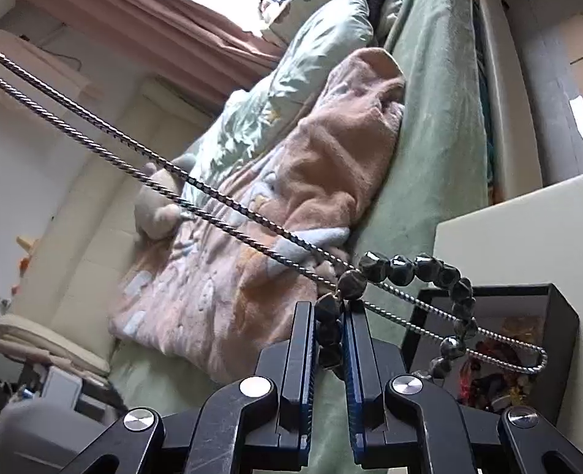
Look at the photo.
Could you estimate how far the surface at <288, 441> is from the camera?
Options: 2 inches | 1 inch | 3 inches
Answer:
3 inches
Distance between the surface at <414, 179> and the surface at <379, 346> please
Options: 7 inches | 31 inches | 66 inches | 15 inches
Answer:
15 inches
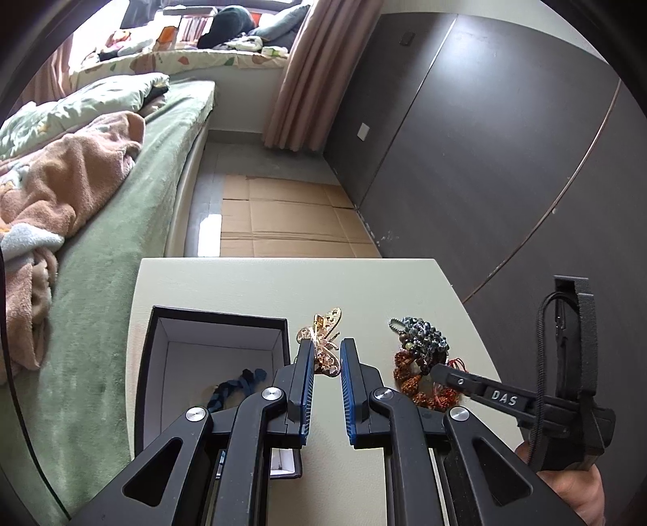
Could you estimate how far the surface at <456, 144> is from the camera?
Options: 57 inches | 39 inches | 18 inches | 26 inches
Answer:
26 inches
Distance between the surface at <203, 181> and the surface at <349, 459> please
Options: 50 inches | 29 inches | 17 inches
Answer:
50 inches
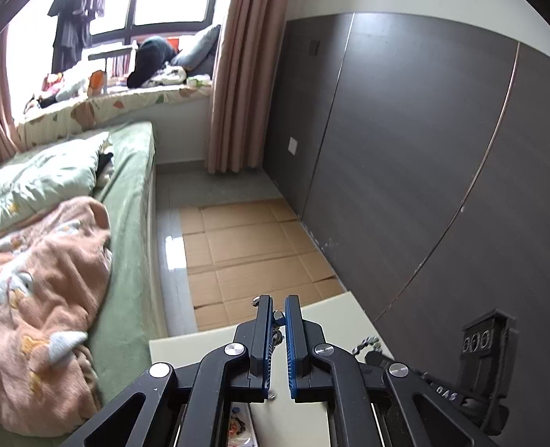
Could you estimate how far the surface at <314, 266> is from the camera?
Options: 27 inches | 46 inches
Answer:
46 inches
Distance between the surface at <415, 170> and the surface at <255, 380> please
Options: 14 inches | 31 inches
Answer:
31 inches
